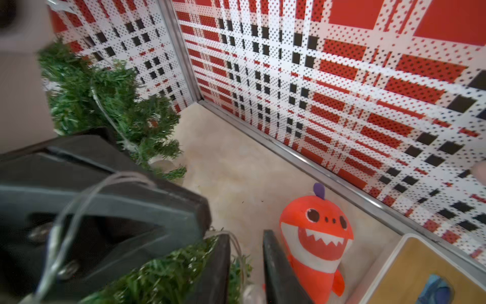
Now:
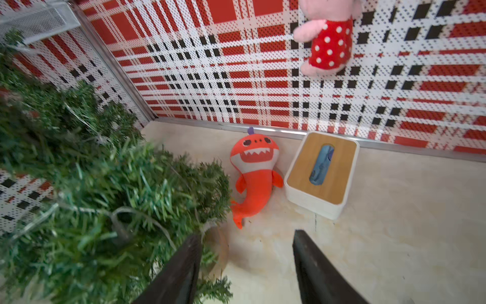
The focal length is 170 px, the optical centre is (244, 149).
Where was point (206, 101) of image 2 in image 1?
[264, 108]
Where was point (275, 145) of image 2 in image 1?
[350, 231]
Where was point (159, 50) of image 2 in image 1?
[231, 30]
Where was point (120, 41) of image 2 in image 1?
[188, 2]
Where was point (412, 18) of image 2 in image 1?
out of view
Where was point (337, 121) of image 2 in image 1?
[450, 222]
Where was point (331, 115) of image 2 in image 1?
[445, 211]
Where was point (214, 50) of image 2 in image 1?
[307, 58]
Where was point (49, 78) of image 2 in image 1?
[100, 27]
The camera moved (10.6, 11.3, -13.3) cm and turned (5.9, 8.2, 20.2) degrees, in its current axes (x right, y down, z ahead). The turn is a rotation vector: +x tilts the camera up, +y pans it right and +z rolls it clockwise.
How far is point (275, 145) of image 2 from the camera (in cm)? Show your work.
Match in image 1: (350, 231)
Lens distortion: small, but non-square pixels can throw off triangulation
Estimated depth ≈ 45.2 cm
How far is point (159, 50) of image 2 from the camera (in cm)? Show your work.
Match in image 1: (231, 30)
Lens distortion: small, but non-square pixels can throw off triangulation
Estimated depth ≈ 57.1 cm
